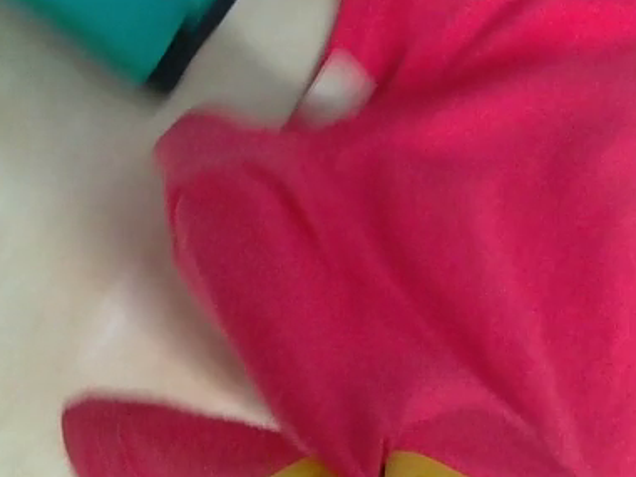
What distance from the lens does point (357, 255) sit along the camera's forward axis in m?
0.249

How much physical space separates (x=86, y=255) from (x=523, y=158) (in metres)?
0.196

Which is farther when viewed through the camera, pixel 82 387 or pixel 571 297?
pixel 571 297

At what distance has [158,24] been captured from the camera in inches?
9.70

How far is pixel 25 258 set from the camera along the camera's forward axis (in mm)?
250

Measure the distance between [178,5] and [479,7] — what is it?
0.542ft

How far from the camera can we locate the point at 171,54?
26.8cm

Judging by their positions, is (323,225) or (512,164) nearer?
(323,225)

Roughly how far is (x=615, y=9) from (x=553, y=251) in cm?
16.8

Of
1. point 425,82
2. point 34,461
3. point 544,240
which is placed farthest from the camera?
point 425,82

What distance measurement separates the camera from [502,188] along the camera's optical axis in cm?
29.3

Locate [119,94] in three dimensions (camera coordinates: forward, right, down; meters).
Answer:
(0.274, -0.080, -0.058)

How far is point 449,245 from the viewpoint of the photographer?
26.2 cm

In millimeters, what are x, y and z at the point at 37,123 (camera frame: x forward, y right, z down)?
(258, -106, -44)

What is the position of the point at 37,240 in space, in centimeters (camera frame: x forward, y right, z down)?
(25.3, -10.4, 0.1)

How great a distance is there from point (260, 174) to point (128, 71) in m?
0.065

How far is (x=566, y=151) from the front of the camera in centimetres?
31.7

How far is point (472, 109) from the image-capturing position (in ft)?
0.991

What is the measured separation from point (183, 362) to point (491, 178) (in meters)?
0.154

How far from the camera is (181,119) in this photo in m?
0.282

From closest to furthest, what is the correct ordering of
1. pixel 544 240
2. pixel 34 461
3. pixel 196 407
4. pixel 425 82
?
pixel 34 461
pixel 196 407
pixel 544 240
pixel 425 82

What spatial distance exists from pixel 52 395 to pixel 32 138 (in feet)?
0.317

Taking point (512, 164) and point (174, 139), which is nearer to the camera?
point (174, 139)
